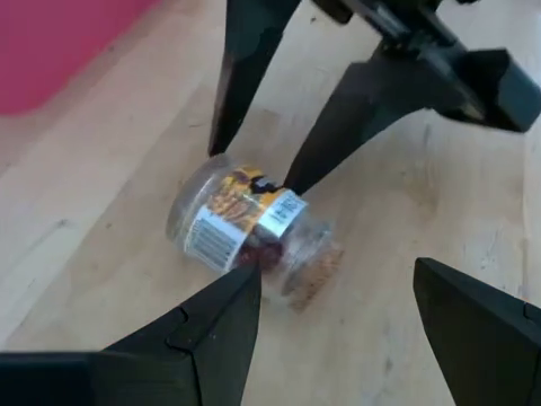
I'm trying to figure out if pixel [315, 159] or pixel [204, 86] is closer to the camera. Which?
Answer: pixel [315, 159]
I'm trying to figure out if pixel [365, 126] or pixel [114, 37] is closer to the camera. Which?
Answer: pixel [365, 126]
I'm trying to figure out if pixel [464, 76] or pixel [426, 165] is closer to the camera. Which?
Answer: pixel [464, 76]
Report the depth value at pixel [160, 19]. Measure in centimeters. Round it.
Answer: 23
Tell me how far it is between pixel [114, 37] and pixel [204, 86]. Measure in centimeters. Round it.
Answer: 6
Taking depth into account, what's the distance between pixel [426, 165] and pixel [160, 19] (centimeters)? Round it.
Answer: 18
